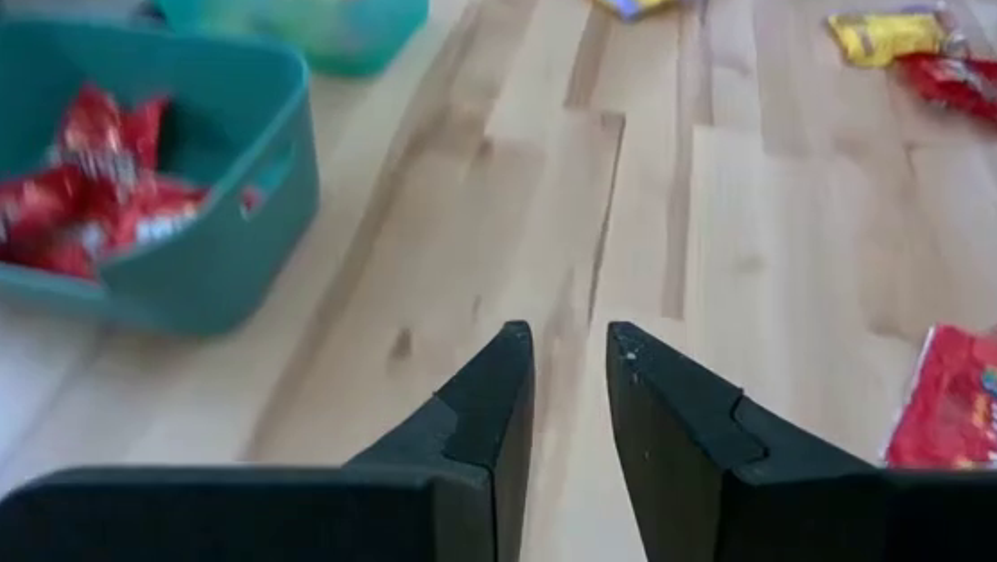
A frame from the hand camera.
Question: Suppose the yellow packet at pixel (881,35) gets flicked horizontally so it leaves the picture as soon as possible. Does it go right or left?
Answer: Right

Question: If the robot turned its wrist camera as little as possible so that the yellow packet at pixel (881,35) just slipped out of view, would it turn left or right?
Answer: Left

